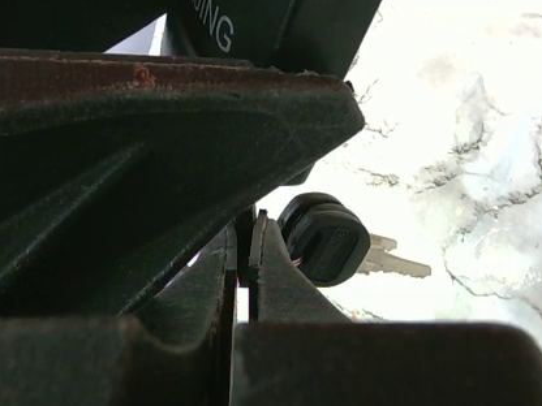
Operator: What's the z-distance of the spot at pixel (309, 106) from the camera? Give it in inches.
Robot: The spot at pixel (309, 106) sits about 3.1 in away.
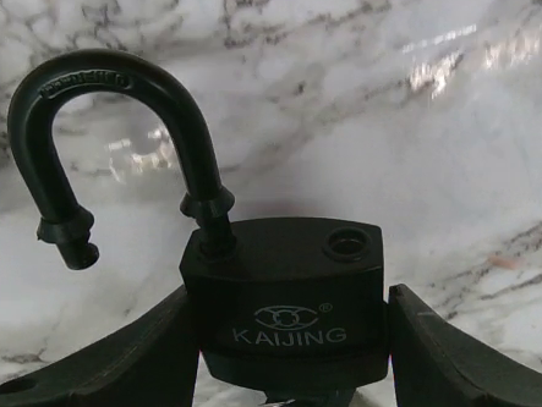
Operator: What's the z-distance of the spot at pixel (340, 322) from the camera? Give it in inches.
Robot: The spot at pixel (340, 322) sits about 4.8 in away.
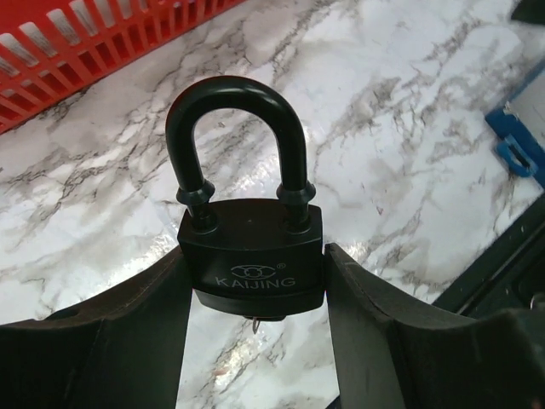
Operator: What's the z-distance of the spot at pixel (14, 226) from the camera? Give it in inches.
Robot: The spot at pixel (14, 226) sits about 11.1 in away.
